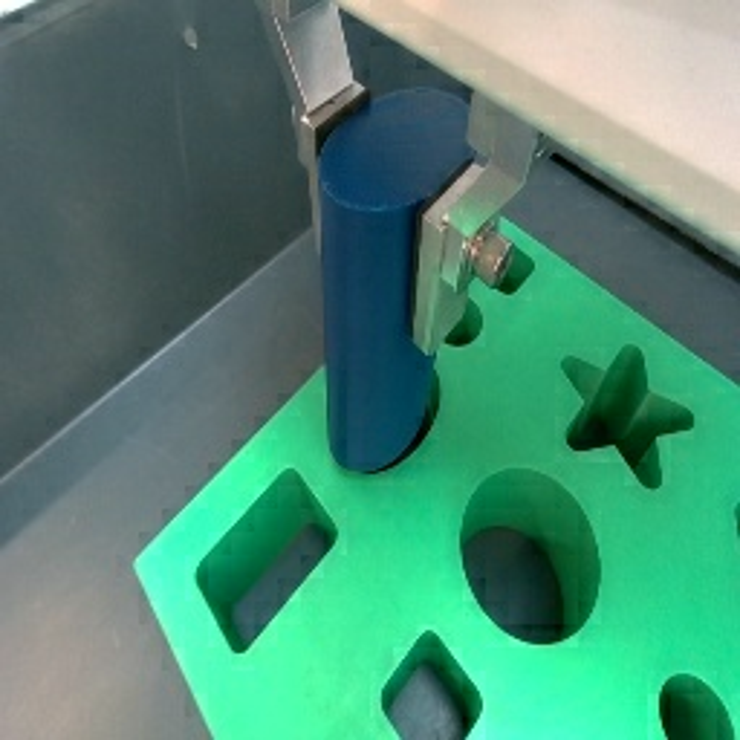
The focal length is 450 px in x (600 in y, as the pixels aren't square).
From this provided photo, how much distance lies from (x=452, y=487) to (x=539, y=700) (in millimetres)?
65

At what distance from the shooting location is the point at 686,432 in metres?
0.193

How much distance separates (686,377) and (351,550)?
16.3cm

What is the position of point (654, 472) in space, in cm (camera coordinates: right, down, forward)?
(12.5, 3.3, 19.1)

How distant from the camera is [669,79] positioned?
0.063 m

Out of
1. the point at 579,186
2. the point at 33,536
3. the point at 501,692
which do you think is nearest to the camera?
the point at 501,692

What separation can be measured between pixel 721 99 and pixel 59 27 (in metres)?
0.272

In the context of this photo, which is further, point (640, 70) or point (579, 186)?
point (579, 186)

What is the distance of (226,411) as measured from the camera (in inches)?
10.87

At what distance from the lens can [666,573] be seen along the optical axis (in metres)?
0.168

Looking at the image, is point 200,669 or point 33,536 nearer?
point 200,669

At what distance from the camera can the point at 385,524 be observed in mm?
186

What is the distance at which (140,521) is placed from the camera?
24.8 centimetres

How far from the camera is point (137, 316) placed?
11.28 inches

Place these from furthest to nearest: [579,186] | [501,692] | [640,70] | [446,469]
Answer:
[579,186] > [446,469] > [501,692] > [640,70]

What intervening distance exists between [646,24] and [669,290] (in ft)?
0.908

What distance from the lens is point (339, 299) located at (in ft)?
0.451

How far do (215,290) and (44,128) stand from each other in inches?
4.58

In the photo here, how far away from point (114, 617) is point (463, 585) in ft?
0.577

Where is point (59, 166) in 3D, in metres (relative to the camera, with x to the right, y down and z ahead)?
(-0.160, -0.081, 0.237)

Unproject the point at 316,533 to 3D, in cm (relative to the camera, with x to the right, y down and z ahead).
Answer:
(-2.3, 6.4, 23.3)

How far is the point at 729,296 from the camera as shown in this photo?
28.4cm

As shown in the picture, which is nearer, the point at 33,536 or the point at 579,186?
the point at 33,536
